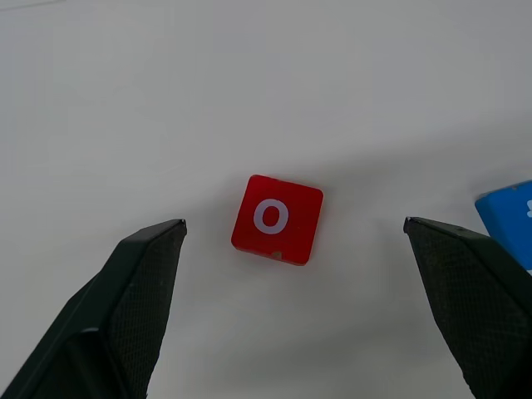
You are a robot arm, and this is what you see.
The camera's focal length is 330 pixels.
Horizontally speaking, does the blue block at (504, 209) need to move left or right to be in the middle of the image?
(A) right
(B) left
Answer: (B)
Pretend the robot grabs the red block at (276, 224) and brings it to the blue block at (504, 209). Does the gripper carry it left or right in the frame?
(A) left
(B) right
Answer: (B)
Do you think the red block at (276, 224) is too wide for the gripper fingers if they open to 10 mm?
(A) Yes
(B) No
Answer: (A)
